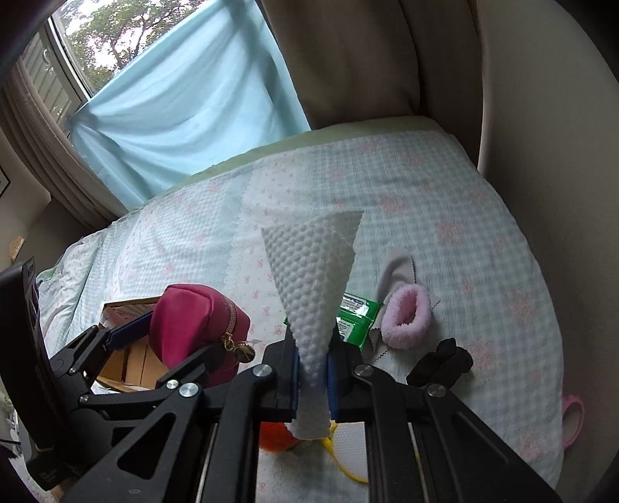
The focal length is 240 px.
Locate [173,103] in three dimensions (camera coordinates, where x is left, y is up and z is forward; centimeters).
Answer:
(57.2, 67.4, 70.8)

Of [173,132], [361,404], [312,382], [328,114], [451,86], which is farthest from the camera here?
[173,132]

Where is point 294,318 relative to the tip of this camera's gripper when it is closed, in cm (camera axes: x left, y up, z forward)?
(0.7, 1.5, -3.4)

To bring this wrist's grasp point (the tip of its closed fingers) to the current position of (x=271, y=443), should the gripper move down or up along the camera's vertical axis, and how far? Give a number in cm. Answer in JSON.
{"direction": "down", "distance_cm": 15.4}

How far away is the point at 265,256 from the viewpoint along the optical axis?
42.3cm

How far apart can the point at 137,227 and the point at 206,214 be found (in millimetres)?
430

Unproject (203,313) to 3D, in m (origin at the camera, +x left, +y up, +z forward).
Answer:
(0.067, -0.031, 0.138)

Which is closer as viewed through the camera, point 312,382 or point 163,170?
point 312,382

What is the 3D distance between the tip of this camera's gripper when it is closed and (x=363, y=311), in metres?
0.170

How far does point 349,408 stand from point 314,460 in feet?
0.808

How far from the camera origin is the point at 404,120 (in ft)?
1.733

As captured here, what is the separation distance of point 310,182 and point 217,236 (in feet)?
0.791

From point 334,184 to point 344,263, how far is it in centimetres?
40.3

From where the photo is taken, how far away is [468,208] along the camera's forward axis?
324mm

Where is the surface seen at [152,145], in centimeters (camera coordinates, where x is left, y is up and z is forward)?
(75.6, 57.2, 86.0)

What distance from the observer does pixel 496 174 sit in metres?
0.496

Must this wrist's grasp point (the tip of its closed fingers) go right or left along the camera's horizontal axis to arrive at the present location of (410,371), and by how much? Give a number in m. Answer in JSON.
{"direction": "right", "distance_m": 0.118}

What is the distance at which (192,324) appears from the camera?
0.454 ft

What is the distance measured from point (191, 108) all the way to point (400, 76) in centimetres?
79.8

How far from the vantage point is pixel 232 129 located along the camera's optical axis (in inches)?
33.32

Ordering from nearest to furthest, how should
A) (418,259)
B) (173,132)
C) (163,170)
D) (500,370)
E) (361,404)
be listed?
(361,404) < (500,370) < (418,259) < (173,132) < (163,170)

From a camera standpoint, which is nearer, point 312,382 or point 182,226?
point 312,382

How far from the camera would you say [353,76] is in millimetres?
489

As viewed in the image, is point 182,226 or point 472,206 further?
point 182,226

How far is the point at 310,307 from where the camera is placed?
0.093 m

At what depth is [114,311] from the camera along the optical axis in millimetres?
398

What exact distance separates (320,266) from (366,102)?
68.0 centimetres
